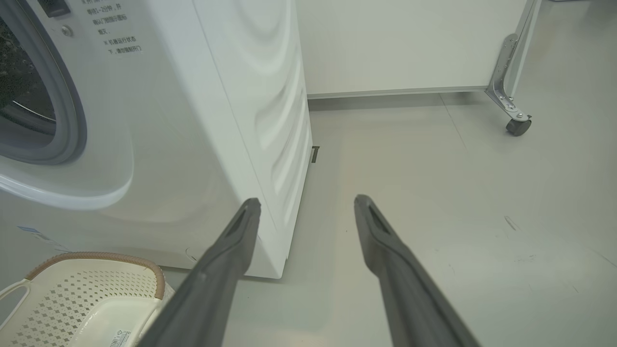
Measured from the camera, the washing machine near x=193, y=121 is 21 centimetres away.
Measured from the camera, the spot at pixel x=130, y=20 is 16 centimetres away.
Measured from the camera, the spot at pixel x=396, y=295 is 7 centimetres away.
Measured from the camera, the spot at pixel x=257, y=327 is 42 centimetres away.
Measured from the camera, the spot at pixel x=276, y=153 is 40 centimetres away.
